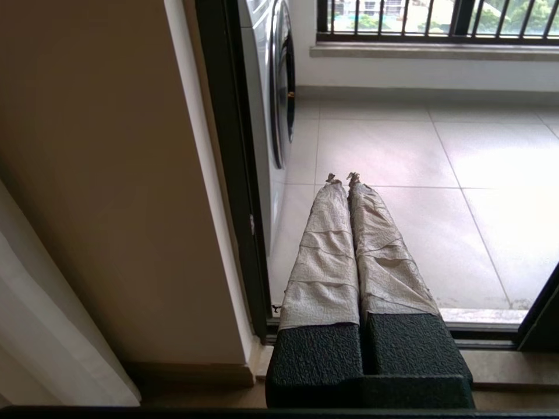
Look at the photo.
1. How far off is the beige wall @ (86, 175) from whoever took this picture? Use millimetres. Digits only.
705
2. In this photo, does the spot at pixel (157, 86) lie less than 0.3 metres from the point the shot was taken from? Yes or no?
no
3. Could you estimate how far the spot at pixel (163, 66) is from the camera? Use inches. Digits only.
20.7
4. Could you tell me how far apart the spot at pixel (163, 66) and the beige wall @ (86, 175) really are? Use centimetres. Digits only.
29.1
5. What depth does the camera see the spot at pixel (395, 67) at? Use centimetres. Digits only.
263.4
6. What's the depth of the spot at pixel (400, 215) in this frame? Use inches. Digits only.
66.5
